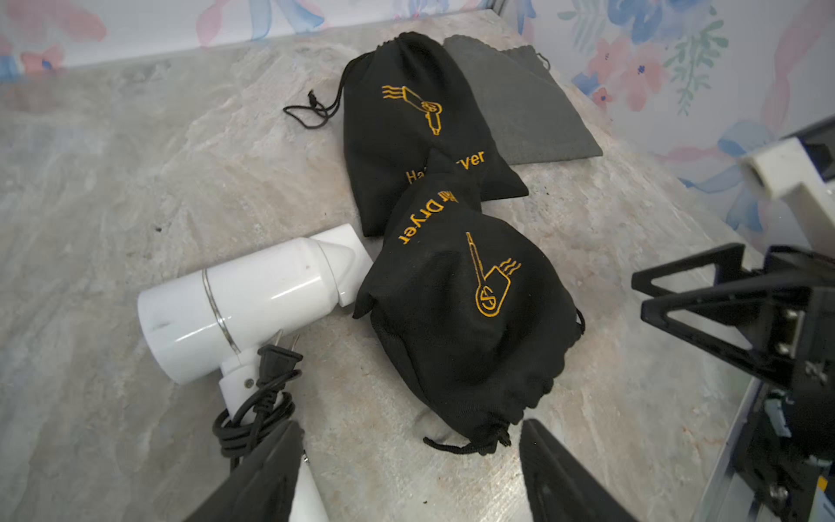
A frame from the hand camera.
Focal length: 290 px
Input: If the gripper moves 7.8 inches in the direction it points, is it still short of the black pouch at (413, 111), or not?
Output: Yes
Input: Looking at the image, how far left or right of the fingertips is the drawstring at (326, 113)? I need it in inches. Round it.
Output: With respect to the gripper tips, the lateral displacement of the drawstring at (326, 113) is 4 inches left.
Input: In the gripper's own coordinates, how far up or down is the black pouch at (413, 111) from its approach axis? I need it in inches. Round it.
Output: The up/down offset of the black pouch at (413, 111) from the tool axis, in gripper coordinates, is 3 inches up.
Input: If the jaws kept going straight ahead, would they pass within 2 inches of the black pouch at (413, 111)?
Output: No
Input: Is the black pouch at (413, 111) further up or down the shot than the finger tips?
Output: The black pouch at (413, 111) is further up in the shot.
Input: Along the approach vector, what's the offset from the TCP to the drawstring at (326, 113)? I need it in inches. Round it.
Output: Moving straight along its axis, the tool tip reaches the level of the drawstring at (326, 113) after 14 inches.
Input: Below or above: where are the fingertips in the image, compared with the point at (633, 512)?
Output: In the image, the fingertips are above the point at (633, 512).
